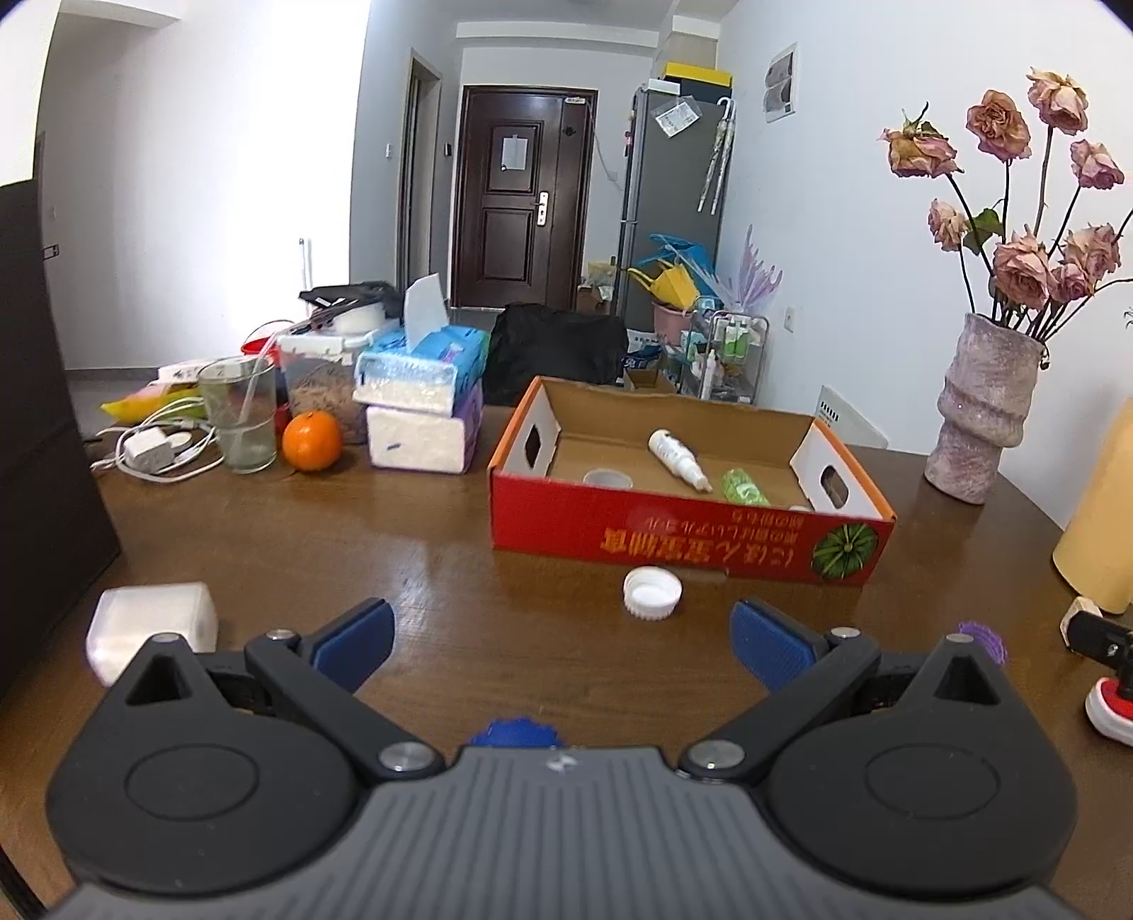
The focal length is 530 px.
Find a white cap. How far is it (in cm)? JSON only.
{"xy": [652, 593], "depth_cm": 36.3}
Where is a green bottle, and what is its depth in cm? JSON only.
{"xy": [744, 487], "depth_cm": 48.0}
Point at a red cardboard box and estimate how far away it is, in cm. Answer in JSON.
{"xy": [680, 538], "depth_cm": 39.3}
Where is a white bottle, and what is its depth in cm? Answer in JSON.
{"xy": [678, 461], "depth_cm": 53.5}
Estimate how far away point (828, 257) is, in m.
1.485
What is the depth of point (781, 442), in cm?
58.0
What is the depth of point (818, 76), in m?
1.368
